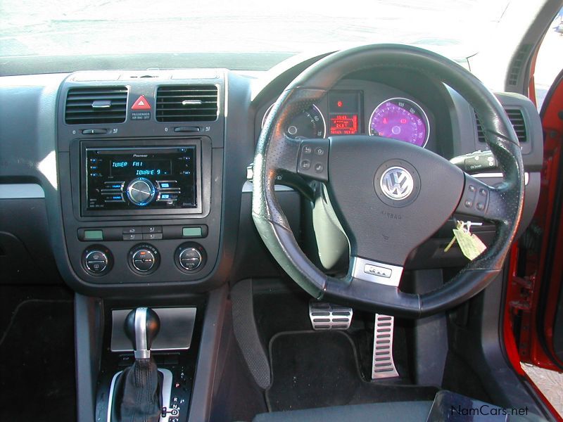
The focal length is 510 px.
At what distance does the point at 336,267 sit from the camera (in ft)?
5.16

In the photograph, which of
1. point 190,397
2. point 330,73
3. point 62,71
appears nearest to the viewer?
point 330,73

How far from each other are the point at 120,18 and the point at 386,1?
4.34 ft

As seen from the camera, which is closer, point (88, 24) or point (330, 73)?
point (330, 73)

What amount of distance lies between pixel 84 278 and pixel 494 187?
1.29 m

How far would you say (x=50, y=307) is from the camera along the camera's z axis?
2.32 meters

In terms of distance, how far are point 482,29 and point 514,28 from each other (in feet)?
0.75

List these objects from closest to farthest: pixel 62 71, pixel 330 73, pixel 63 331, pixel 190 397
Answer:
pixel 330 73 → pixel 190 397 → pixel 62 71 → pixel 63 331

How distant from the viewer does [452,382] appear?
2.23 m

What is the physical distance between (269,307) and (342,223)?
4.12ft

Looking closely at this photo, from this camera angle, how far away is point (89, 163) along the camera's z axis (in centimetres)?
160

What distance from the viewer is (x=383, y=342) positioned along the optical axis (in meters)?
2.29

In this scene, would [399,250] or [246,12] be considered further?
[246,12]

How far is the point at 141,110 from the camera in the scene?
1.62 metres

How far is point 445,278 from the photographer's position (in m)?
2.31

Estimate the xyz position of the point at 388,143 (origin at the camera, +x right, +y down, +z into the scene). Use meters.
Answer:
(0.27, -0.17, 1.26)

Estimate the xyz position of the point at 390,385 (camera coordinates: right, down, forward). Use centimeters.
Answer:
(49, 78, 226)

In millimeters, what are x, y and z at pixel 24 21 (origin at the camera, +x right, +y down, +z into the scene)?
(-1184, -875, 2338)

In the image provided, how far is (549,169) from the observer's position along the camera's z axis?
2.02 meters

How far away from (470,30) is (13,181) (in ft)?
6.35

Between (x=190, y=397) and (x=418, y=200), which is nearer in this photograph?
(x=418, y=200)

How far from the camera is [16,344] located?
2.29 meters

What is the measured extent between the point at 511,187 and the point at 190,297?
1112 millimetres
